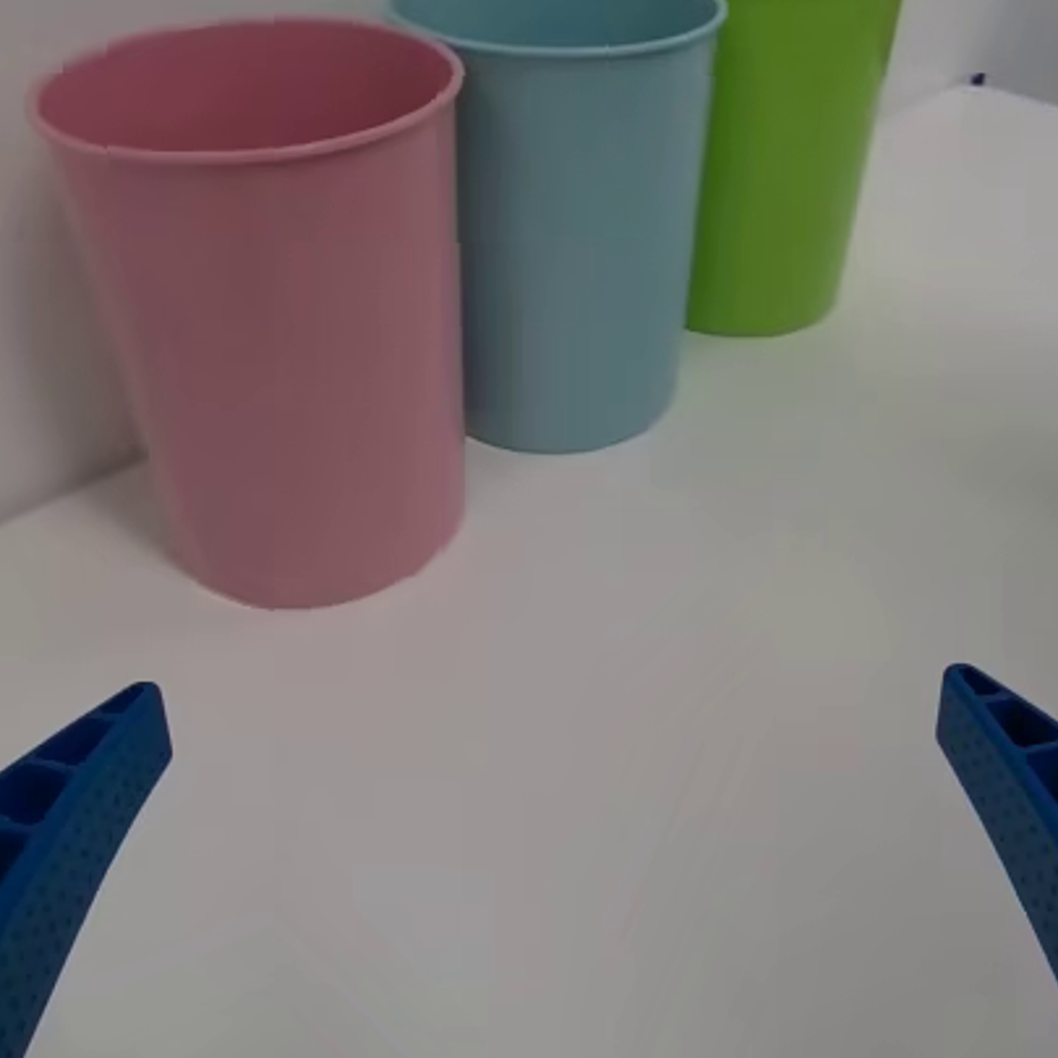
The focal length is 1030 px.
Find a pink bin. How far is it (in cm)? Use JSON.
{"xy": [278, 309], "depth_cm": 38.0}
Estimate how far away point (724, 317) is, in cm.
65.1
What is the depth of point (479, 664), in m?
0.450
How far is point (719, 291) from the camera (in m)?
0.641
